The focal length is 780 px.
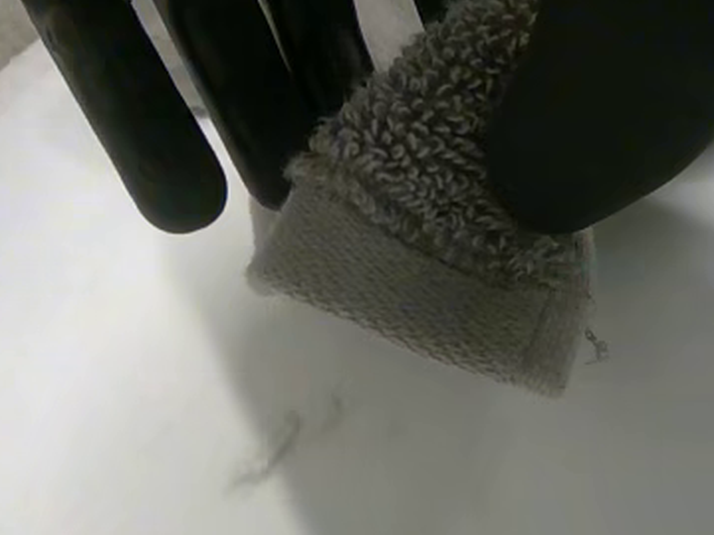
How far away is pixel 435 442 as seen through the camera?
0.130m

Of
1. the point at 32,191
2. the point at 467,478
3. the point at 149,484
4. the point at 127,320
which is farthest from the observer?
the point at 32,191

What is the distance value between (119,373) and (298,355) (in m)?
0.058

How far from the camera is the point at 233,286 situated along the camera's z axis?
7.65 inches

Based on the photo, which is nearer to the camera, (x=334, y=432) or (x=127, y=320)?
(x=334, y=432)

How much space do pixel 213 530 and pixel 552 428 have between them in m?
0.064

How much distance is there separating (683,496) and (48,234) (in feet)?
0.808

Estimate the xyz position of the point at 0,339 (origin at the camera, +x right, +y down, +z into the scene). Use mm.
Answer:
(-112, 23, 251)

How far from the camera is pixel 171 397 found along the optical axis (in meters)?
0.178

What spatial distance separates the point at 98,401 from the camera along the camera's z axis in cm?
19.4

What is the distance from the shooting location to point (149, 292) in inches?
8.53

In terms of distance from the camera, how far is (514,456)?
0.123m

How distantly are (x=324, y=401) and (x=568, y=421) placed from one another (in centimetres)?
4.8

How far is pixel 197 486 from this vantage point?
154 mm

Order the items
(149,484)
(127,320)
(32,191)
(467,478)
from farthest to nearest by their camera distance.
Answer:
(32,191) → (127,320) → (149,484) → (467,478)

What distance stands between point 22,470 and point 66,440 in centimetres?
1.3

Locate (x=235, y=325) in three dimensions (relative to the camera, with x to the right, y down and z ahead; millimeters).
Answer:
(-28, 13, 182)

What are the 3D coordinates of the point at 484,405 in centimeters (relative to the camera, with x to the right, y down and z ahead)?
(2.2, 2.3, 13.2)

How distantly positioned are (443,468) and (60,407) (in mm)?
118

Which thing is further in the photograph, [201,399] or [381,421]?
[201,399]

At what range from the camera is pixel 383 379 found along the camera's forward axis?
0.146 metres

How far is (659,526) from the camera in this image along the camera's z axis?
0.106 m
